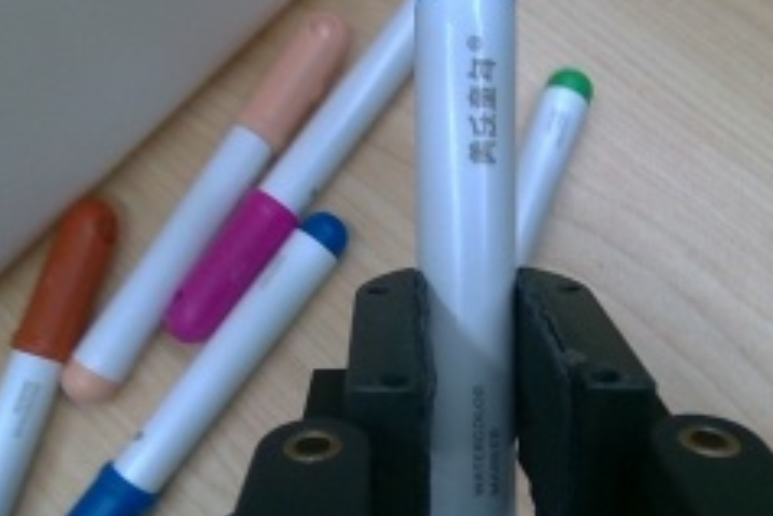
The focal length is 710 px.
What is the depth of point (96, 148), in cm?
19.3
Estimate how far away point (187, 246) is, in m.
0.20
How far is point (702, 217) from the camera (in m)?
0.21
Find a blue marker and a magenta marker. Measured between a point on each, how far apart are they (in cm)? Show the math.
Blue marker: pixel (106, 514), depth ≈ 18.1 cm
Magenta marker: pixel (265, 217), depth ≈ 19.9 cm
Gap in the image plane ≈ 8.6 cm
Depth gap = 19.9 - 18.1 = 1.8 cm
Distance = sqrt(gap in the image plane^2 + depth gap^2) = sqrt(8.6^2 + 1.8^2) = 8.8 cm
